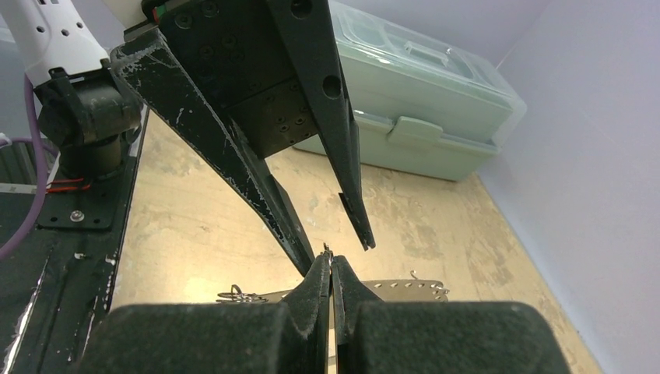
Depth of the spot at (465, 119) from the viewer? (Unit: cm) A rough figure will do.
62 cm
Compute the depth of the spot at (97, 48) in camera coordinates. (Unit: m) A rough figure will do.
0.35 m
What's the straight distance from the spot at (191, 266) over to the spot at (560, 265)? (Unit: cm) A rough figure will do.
66 cm
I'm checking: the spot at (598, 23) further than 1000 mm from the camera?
no
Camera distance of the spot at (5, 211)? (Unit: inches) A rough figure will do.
14 in
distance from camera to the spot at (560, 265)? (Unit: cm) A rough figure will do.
65 cm
